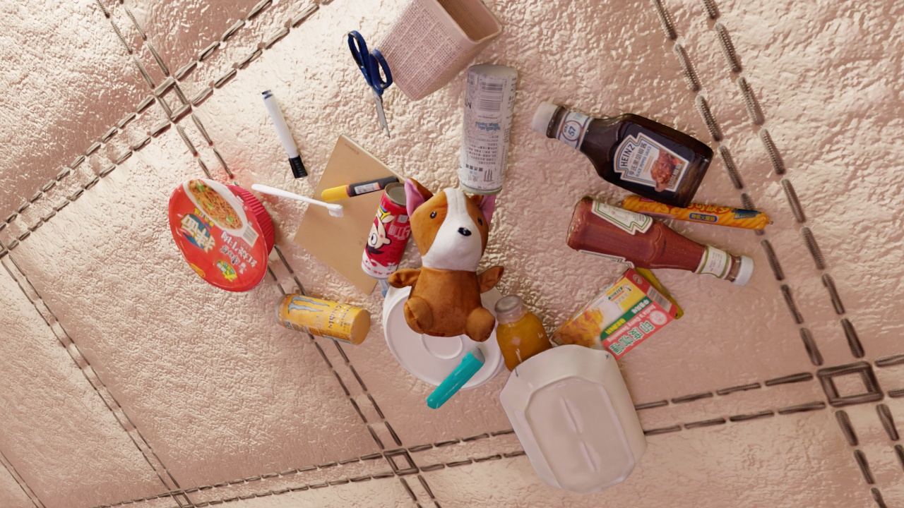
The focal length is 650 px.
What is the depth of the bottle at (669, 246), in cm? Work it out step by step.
Endpoints: (570, 219), (751, 277)
Physical span: about 21.6 cm
Span in pixels = sqrt((751 - 570)^2 + (277 - 219)^2) = 190 px
Distance = focal length * physical span / span in pixels = 650 * 21.6 / 190 = 73.9 cm
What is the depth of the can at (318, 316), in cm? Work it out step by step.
Endpoints: (278, 307), (369, 328)
Physical span: about 14.9 cm
Span in pixels = sqrt((369 - 278)^2 + (328 - 307)^2) = 93 px
Distance = focal length * physical span / span in pixels = 650 * 14.9 / 93 = 104.1 cm
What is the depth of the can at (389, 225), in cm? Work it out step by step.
Endpoints: (403, 183), (371, 277)
Physical span: about 13.6 cm
Span in pixels = sqrt((403 - 371)^2 + (277 - 183)^2) = 99 px
Distance = focal length * physical span / span in pixels = 650 * 13.6 / 99 = 89.3 cm
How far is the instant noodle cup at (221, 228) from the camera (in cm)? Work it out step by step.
Endpoints: (219, 182), (219, 288)
Physical span: about 16.7 cm
Span in pixels = 288 - 182 = 106 px
Distance = focal length * physical span / span in pixels = 650 * 16.7 / 106 = 102.4 cm
